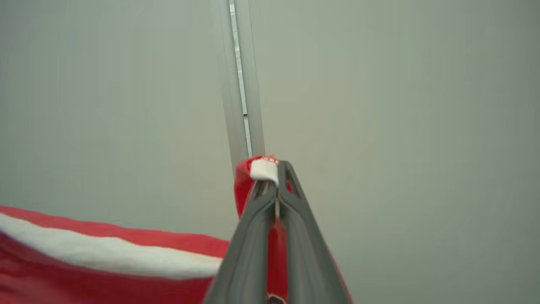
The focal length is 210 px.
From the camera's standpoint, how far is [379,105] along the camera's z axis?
0.411 m

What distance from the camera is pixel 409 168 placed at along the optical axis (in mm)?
413

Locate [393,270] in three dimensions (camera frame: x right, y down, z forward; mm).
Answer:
(266, 256, 440)

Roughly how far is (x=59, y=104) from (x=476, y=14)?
966 mm

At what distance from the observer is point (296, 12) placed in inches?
16.49

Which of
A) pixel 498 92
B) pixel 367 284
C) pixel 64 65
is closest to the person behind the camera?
pixel 498 92

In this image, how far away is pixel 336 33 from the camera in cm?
41.0

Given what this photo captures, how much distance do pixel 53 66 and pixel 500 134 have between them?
1.031 meters

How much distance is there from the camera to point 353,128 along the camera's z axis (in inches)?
16.71

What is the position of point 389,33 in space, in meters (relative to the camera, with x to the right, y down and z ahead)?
(0.231, -0.228, 0.394)

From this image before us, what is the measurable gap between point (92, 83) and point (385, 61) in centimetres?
67.5

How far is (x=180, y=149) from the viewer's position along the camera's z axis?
1.599 feet

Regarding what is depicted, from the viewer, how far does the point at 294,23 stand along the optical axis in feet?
1.385

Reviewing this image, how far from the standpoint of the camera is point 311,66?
42.6cm

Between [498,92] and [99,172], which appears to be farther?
[99,172]

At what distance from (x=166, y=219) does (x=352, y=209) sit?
440 millimetres

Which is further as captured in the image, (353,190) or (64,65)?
(64,65)

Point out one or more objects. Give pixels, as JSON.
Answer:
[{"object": "garment", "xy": [84, 270]}]
